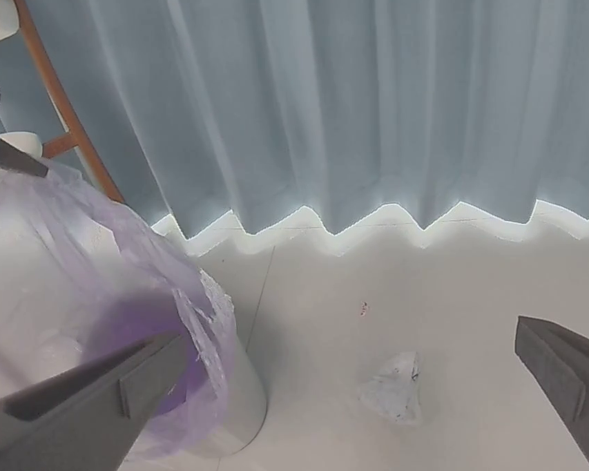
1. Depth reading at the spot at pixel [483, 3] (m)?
0.462 meters
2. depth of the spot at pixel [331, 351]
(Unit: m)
0.660 meters
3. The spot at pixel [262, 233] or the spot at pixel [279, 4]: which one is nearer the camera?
the spot at pixel [279, 4]
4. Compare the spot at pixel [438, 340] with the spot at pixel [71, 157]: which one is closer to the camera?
the spot at pixel [438, 340]
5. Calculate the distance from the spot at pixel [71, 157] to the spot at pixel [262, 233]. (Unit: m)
0.537 meters
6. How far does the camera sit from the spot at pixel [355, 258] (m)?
0.804 meters
